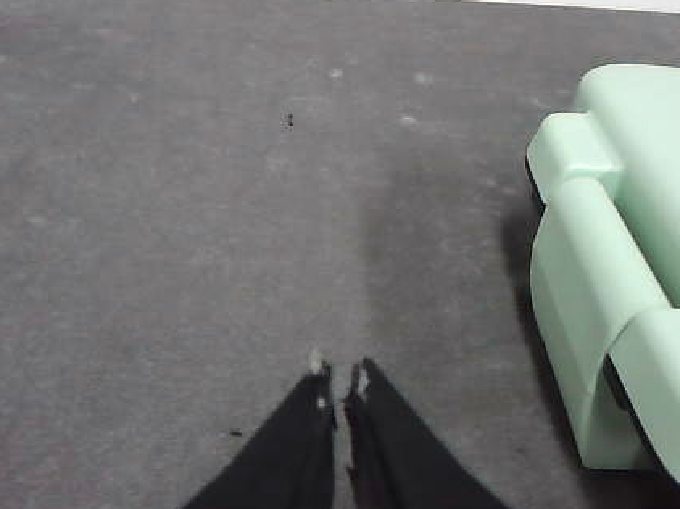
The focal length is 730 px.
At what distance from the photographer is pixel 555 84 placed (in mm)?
525

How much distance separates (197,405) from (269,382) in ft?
0.09

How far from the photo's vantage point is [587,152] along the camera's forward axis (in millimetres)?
277

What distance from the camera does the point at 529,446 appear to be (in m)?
0.26

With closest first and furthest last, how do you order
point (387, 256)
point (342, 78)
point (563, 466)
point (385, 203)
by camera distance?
point (563, 466), point (387, 256), point (385, 203), point (342, 78)

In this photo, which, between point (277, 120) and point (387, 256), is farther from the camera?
point (277, 120)

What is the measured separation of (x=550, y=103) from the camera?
498mm

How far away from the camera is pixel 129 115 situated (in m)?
0.44

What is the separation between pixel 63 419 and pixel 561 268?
0.18 metres

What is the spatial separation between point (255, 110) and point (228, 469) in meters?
0.39

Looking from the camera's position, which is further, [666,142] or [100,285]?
[100,285]

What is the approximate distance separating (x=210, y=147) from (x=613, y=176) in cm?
23.1

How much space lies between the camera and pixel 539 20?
0.64 metres

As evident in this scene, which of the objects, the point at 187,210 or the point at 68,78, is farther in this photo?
the point at 68,78

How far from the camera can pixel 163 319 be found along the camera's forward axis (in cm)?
30.1

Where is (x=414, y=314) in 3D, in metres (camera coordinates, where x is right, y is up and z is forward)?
(0.032, -0.026, 0.313)

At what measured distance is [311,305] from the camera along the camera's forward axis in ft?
1.03

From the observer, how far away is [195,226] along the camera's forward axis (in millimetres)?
354

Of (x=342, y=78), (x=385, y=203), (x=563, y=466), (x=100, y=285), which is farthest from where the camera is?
(x=342, y=78)

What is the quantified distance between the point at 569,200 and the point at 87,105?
308mm

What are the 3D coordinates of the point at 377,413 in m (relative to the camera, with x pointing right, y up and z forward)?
(0.005, -0.021, 0.100)

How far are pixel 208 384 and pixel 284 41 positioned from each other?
1.167 ft

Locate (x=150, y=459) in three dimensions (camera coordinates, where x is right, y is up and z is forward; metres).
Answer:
(-0.063, -0.068, 0.248)
